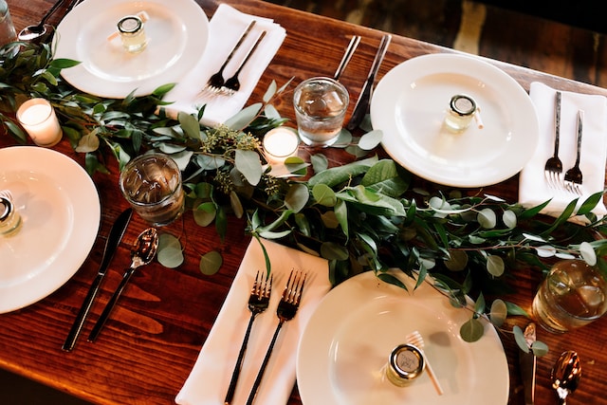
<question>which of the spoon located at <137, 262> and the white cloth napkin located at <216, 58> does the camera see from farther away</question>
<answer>the white cloth napkin</answer>
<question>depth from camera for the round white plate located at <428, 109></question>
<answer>4.4 feet</answer>
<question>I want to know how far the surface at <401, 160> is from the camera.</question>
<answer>4.2 feet</answer>
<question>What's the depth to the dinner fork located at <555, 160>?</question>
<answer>4.2 feet</answer>
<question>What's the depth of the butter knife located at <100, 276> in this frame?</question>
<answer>4.0 feet</answer>
